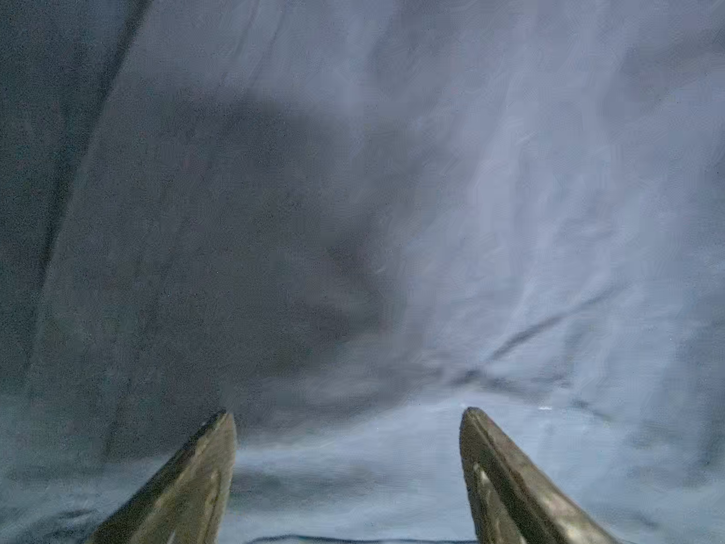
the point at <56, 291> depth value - 3.3 inches
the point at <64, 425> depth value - 3.5 inches
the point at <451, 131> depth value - 4.8 inches
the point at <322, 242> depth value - 4.3 inches
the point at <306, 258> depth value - 4.3 inches
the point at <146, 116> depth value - 3.4 inches
